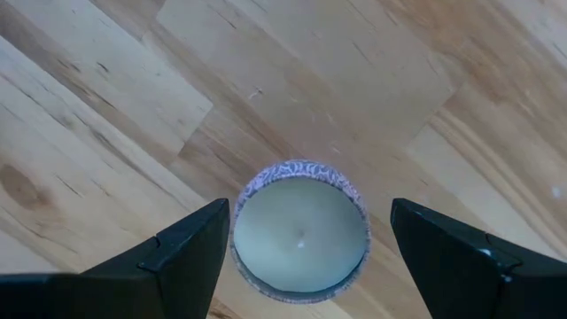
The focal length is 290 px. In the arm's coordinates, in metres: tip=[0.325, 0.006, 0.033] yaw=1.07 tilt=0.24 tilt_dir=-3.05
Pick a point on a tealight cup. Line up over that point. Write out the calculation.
Tealight cup: pixel (301, 233)
Where the gripper would land: (316, 208)
Gap right in the picture ~ -0.006 m
Gap up in the picture ~ -0.010 m
Picture right, in the arm's axes = (cos(yaw), sin(yaw)) = (cos(1.07), sin(1.07)) = (0.480, 0.877)
Picture up, in the arm's axes = (-sin(yaw), cos(yaw)) = (-0.877, 0.480)
Move = gap right * picture right + gap up * picture up = -0.006 * (0.480, 0.877) + (-0.010) * (-0.877, 0.480) = (0.006, -0.010) m
Goal = tip + move = (0.325, 0.006) + (0.006, -0.010) = (0.331, -0.004) m
Length of the move = sqrt(0.006**2 + (-0.010)**2) = 0.012 m
Lined up before moving (within 0.02 m)? 0.012 < 0.02, so yes
